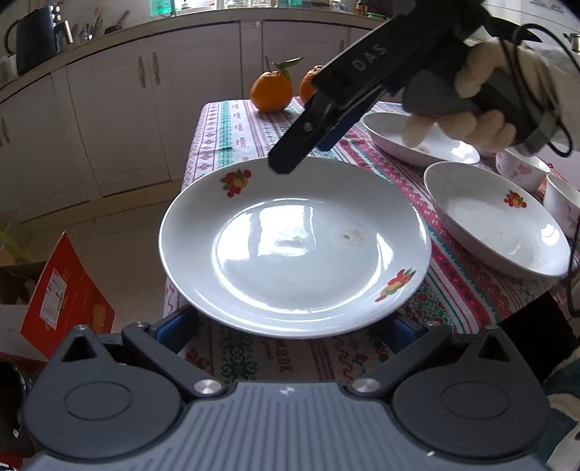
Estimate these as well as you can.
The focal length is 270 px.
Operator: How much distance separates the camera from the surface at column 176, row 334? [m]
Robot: Estimated at 0.110 meters.
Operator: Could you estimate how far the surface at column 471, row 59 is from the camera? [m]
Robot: The depth is 0.105 meters.
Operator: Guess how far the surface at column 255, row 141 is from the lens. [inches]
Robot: It's about 13.9 inches away.
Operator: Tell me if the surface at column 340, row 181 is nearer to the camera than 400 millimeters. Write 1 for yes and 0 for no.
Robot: 1
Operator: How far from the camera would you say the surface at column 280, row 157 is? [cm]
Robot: Approximately 15.7 centimeters.
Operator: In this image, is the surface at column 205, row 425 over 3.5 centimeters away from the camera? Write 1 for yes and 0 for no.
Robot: 1
